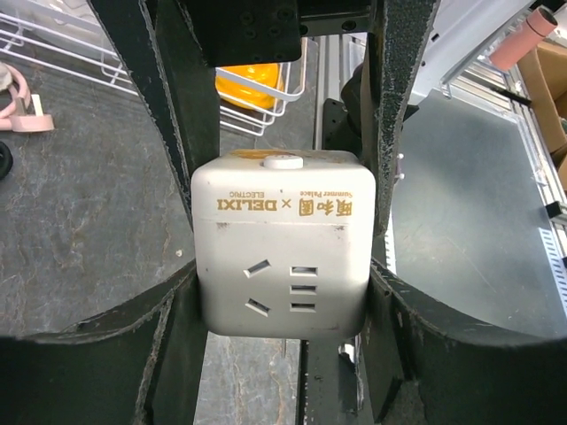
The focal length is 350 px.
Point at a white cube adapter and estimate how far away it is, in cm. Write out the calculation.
Location: (284, 217)
Opposite edges: (195, 243), (370, 245)
Size in the image = sqrt((370 - 195)**2 + (245 - 243)**2) = 175 px
Physical size ~ 5.4 cm
Distance from the camera = focal length * physical size / size in the image = 350 * 5.4 / 175 = 10.8 cm
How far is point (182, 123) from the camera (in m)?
0.112
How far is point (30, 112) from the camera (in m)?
0.378
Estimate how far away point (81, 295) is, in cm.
32.8
